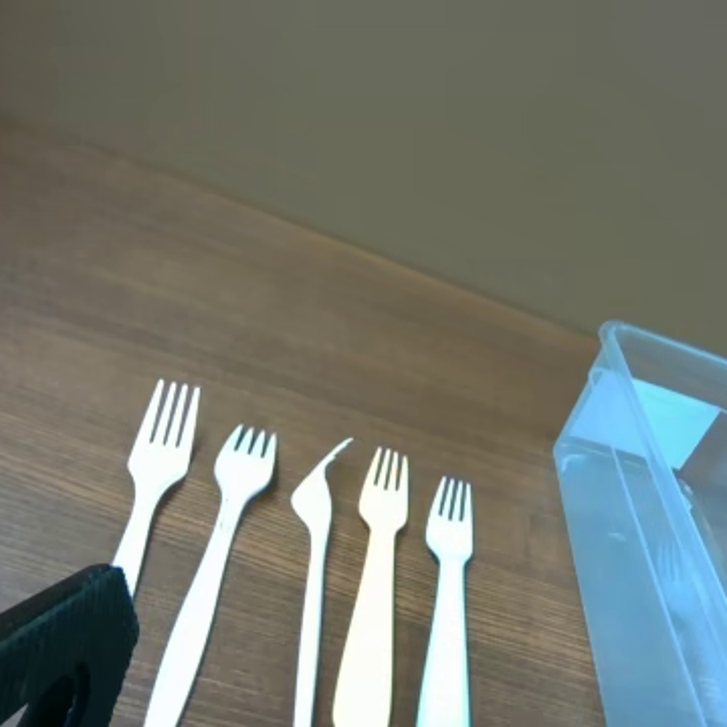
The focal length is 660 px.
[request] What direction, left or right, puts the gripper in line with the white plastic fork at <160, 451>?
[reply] Left for the white plastic fork at <160, 451>.
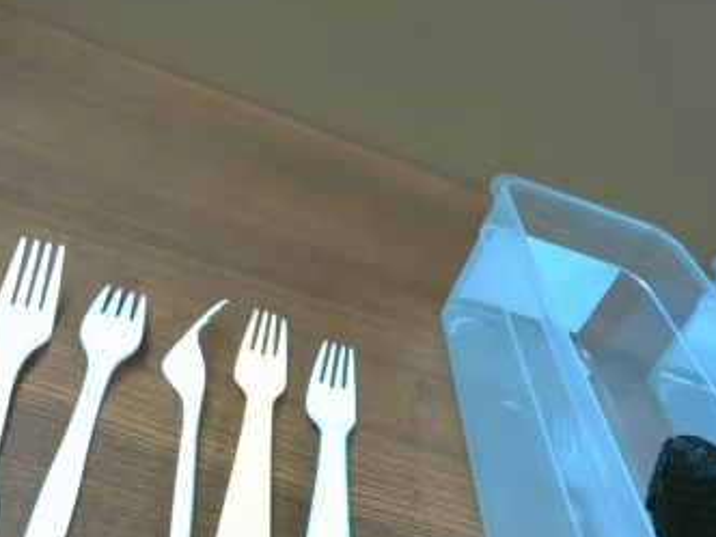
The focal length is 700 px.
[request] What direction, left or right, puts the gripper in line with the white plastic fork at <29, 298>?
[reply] Left for the white plastic fork at <29, 298>.
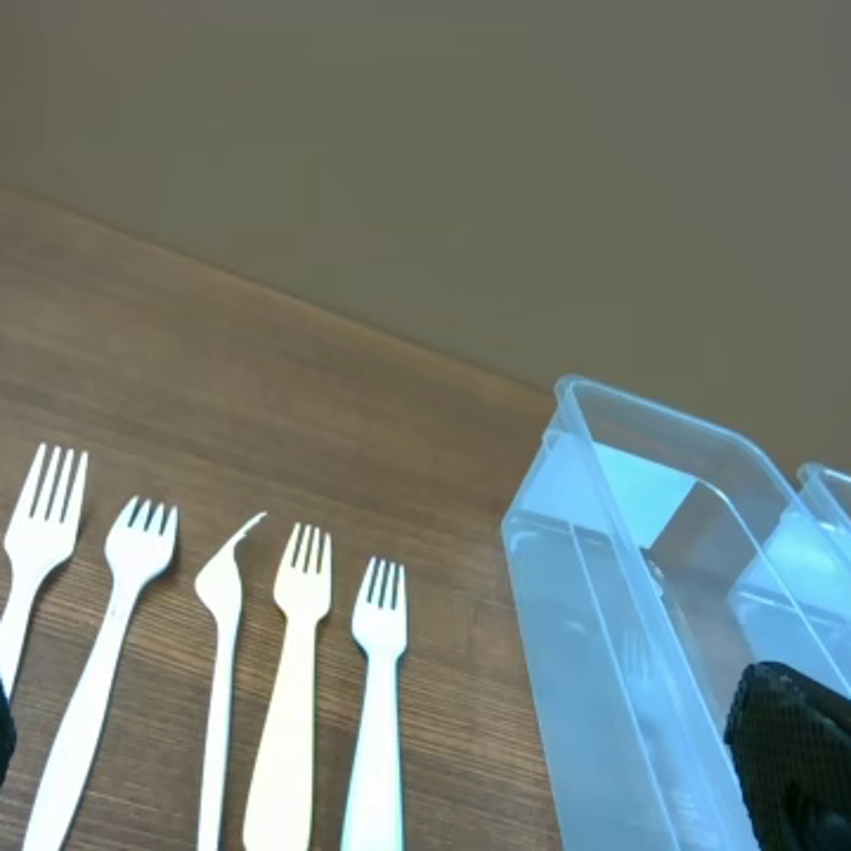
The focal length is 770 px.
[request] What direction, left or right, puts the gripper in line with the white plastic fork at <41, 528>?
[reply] Left for the white plastic fork at <41, 528>.
